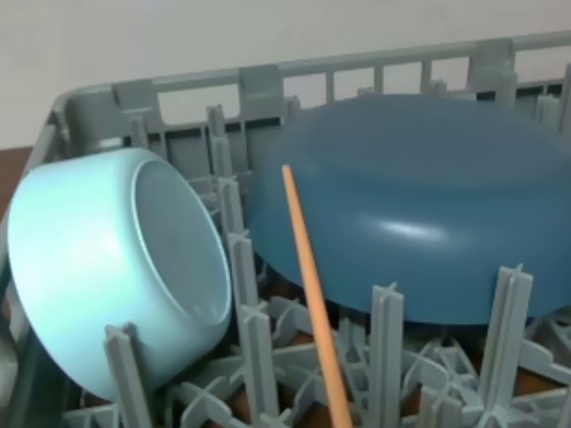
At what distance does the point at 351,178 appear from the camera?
285 millimetres

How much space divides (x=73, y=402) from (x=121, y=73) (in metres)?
0.36

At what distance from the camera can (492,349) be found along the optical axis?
0.866 feet

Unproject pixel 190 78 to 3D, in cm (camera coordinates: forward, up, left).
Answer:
(44.6, 10.1, 7.1)

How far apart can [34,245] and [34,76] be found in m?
0.39

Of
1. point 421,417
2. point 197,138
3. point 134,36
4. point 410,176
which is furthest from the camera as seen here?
point 134,36

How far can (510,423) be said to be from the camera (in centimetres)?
27.3

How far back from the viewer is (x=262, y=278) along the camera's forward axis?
354 millimetres

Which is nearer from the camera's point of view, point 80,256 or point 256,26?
point 80,256

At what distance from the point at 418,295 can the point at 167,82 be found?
0.27 m

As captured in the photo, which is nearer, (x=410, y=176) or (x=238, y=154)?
(x=410, y=176)

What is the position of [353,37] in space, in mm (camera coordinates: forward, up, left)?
(598, 176, -67)

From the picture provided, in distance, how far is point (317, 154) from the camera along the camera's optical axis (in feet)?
1.01

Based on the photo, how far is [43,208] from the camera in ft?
0.79

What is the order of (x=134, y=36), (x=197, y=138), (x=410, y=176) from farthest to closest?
(x=134, y=36), (x=197, y=138), (x=410, y=176)

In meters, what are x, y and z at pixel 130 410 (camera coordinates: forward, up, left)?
(0.237, -0.077, 0.061)

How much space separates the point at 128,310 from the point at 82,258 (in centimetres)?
2.7

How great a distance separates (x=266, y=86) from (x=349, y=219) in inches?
8.56

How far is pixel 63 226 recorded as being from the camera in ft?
0.77

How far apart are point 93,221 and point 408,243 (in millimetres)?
132

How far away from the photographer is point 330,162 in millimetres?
300

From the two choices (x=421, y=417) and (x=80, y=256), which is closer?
(x=421, y=417)

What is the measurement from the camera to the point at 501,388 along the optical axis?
0.887 feet
